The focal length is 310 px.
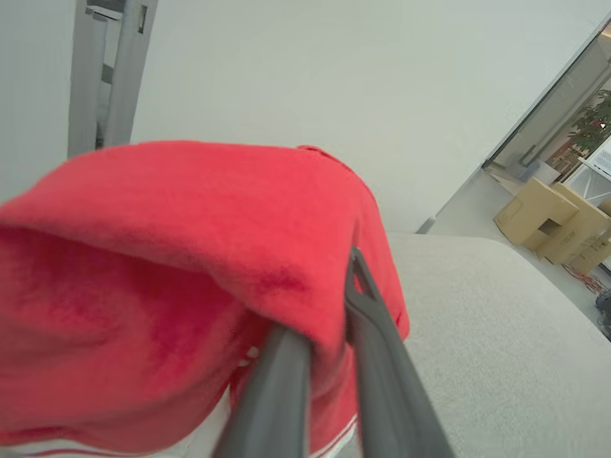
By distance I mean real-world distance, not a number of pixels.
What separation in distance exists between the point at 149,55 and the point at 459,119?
72.4 cm

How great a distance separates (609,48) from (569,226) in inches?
112.82

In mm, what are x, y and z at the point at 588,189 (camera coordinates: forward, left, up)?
(2581, -2493, 346)

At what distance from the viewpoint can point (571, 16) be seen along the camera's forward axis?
2.279 feet

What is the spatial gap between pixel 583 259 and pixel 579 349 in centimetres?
231.5

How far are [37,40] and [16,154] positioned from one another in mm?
179

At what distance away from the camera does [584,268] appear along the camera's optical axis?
2.226 meters

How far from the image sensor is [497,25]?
2.081 ft

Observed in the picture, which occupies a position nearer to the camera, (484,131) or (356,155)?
(356,155)

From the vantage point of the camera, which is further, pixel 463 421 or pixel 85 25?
pixel 85 25

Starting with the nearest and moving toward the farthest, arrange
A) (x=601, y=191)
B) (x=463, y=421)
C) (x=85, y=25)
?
1. (x=463, y=421)
2. (x=85, y=25)
3. (x=601, y=191)

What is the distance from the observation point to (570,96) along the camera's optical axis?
11.359 ft

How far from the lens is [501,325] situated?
0.470 m

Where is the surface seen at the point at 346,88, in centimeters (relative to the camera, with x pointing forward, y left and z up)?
(61.3, -8.1, 27.9)

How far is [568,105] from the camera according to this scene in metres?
3.496

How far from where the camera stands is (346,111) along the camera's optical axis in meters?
0.653

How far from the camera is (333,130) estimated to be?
26.51 inches

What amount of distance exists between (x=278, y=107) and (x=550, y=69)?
77.9 cm

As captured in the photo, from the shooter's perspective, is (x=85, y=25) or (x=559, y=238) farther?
(x=559, y=238)

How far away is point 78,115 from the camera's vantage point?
47.4cm

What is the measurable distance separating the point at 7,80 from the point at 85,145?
0.408ft

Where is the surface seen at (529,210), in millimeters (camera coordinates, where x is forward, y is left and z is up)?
(2087, -1557, 126)

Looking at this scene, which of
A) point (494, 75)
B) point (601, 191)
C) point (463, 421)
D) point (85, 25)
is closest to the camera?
point (463, 421)
